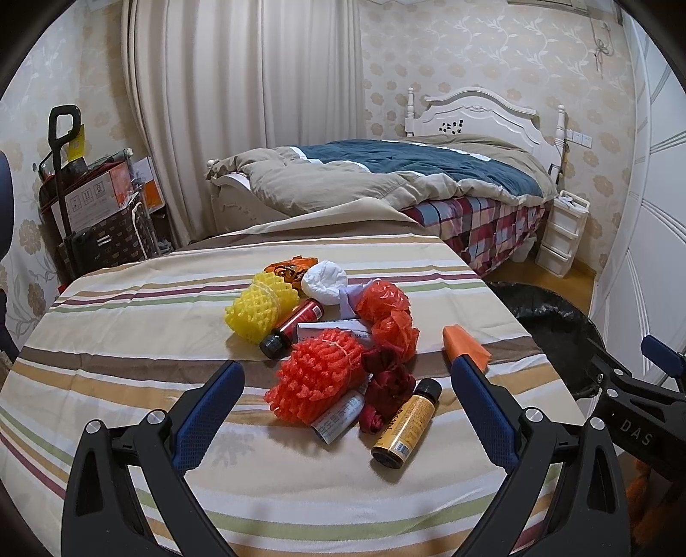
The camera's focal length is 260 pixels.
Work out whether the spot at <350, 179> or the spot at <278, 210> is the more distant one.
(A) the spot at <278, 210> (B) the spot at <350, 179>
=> (A)
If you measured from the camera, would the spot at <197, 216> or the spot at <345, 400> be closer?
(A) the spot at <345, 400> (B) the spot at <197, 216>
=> (A)
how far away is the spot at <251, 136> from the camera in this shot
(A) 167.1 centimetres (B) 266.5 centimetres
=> (A)
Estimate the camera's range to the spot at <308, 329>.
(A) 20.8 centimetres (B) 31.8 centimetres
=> (A)
